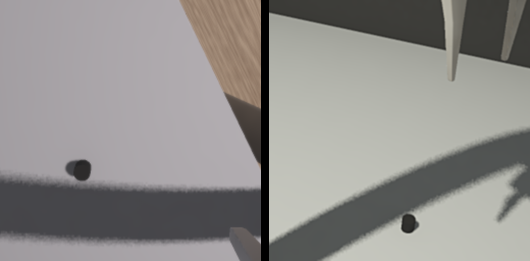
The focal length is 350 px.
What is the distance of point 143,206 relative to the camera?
1.357 feet

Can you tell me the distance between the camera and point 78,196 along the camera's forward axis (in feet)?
1.33

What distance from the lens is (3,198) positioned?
40.3 centimetres

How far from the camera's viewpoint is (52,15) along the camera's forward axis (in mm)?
357

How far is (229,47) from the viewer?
103.7cm
